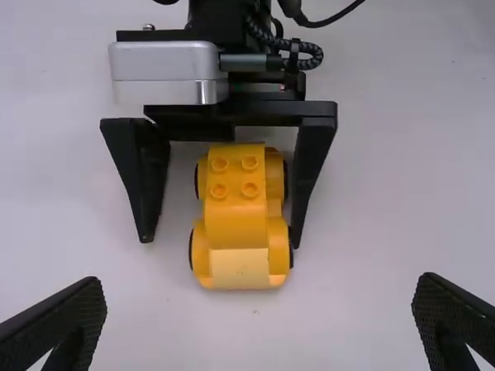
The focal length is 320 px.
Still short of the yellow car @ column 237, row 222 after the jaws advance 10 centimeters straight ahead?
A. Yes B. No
B. No
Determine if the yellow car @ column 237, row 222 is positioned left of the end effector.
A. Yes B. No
A. Yes
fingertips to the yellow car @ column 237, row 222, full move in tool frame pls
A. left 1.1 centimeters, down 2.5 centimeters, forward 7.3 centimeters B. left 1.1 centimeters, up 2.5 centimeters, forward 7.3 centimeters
A. left 1.1 centimeters, down 2.5 centimeters, forward 7.3 centimeters
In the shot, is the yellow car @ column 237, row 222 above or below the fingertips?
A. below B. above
B. above
